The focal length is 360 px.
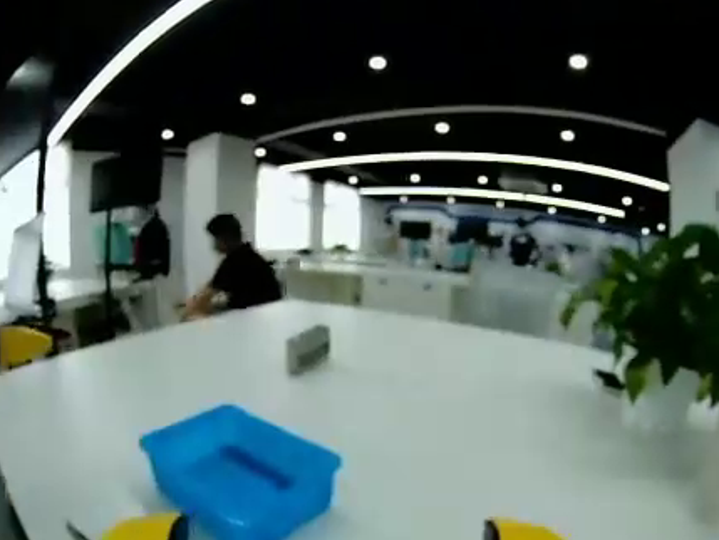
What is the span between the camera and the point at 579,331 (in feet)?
6.192

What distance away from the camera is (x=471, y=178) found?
534.6 centimetres

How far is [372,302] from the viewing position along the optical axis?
2.924 metres

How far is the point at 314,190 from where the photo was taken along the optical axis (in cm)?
580.8

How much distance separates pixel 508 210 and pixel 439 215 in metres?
1.113

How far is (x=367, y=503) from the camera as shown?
0.282 meters

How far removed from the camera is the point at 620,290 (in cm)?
45.0

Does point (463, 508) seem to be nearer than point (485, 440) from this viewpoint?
Yes

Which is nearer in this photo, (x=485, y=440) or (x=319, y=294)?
(x=485, y=440)

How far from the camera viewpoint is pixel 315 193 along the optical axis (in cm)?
585.7

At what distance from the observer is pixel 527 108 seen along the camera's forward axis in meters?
3.028

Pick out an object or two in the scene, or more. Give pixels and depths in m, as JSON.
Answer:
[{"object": "container", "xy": [240, 478], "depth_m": 0.296}]

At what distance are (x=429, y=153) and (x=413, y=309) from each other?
289.8 cm

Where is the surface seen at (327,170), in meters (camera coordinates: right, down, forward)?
(-0.496, -1.666, 5.720)

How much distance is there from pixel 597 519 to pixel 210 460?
42.8 cm

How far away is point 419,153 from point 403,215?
132.2 centimetres

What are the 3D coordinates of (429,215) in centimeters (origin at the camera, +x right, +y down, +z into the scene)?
(114.2, -91.3, 570.8)
